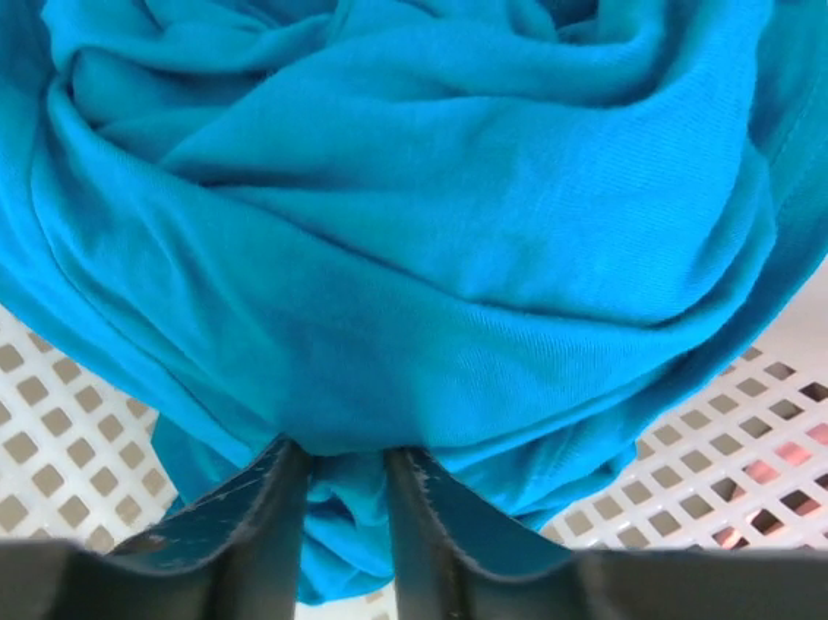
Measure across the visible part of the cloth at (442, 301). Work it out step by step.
Real span ~ 19.4 cm
Edges: (2, 301), (786, 301)
Span in pixels = 786 - 2 = 784 px
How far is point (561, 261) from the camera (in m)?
0.10
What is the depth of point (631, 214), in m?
0.10
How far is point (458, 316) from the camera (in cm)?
10.3
